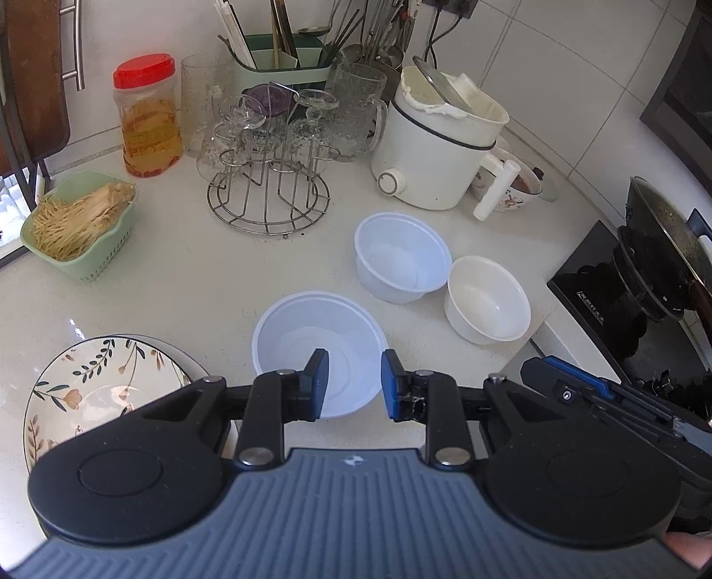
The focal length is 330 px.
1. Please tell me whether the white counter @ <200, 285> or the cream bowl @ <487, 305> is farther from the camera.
The cream bowl.
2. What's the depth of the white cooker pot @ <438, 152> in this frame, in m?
0.415 m.
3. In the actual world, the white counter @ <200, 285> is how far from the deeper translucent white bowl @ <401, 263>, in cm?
24.3 cm.
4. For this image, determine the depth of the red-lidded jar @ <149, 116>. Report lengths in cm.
34.8 cm.
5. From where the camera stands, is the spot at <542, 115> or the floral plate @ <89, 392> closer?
The floral plate @ <89, 392>.
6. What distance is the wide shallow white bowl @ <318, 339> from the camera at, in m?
0.330 m.
